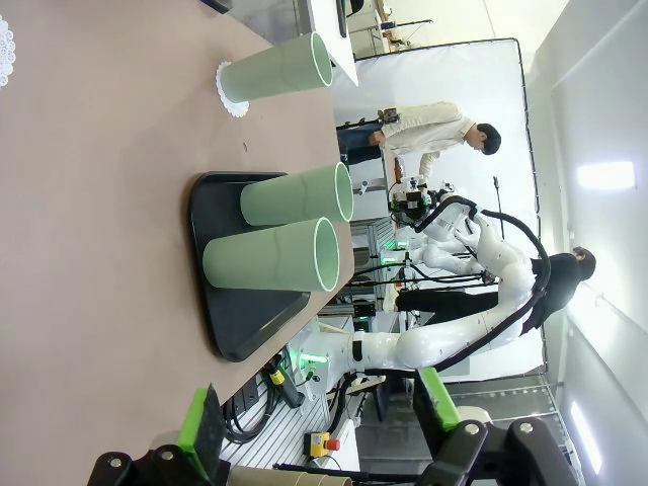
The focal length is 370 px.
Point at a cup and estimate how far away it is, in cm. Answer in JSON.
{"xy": [318, 192], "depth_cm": 48.1}
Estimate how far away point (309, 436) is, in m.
0.958
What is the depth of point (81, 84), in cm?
26.8
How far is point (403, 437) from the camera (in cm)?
307.3
